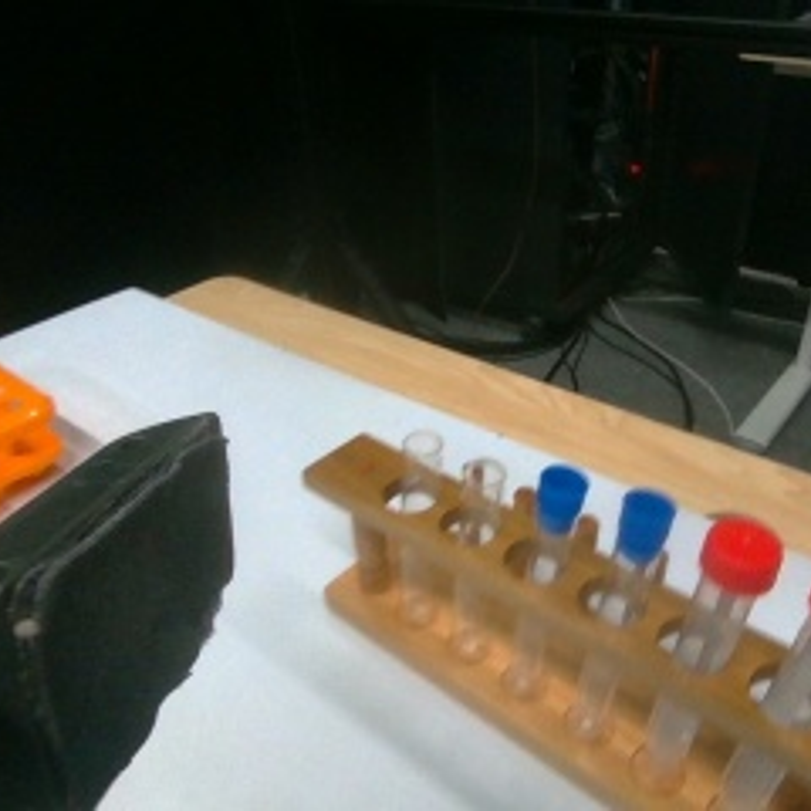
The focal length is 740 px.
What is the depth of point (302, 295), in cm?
167.0
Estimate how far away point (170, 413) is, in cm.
48.8
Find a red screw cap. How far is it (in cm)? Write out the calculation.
Pixel: (741, 555)
Opposite edges: (704, 544), (779, 566)
Size in pixels = sqrt((779 - 704)^2 + (566 - 544)^2) = 78 px
Real size ≈ 2.0 cm
Distance from the camera = focal length * real size / size in pixels = 740 * 2.0 / 78 = 19.0 cm
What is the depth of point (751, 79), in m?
1.524
